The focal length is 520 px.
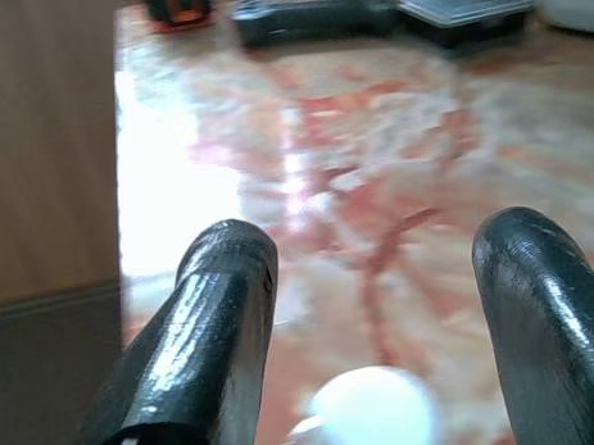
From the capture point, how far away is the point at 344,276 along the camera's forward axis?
33.4 cm

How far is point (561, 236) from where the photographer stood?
90mm

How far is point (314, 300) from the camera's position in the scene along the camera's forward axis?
31.9 centimetres

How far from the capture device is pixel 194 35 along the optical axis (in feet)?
2.19

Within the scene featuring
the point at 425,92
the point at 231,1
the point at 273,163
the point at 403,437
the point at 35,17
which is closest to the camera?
the point at 403,437

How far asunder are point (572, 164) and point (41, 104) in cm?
91.5

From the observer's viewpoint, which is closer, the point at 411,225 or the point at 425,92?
the point at 411,225

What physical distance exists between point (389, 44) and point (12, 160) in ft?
2.56

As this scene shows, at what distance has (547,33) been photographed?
664 millimetres

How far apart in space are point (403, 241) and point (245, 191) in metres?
0.13

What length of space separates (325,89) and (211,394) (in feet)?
1.66

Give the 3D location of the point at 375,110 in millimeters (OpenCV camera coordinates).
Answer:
(77, -110, 500)

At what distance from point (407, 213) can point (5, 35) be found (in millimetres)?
842

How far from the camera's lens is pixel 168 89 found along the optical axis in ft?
1.81

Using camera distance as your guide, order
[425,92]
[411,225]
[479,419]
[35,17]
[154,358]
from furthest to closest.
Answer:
[35,17], [425,92], [411,225], [479,419], [154,358]

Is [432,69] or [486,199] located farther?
[432,69]

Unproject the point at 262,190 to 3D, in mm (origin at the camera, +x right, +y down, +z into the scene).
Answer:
(-26, -25, 406)

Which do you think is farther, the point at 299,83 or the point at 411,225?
the point at 299,83

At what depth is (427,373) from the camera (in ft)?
0.90

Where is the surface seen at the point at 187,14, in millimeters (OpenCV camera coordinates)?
(-137, -265, 669)

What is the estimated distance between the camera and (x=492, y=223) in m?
0.10

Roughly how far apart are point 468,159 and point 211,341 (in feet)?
1.32

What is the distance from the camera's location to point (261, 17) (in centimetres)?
60.9
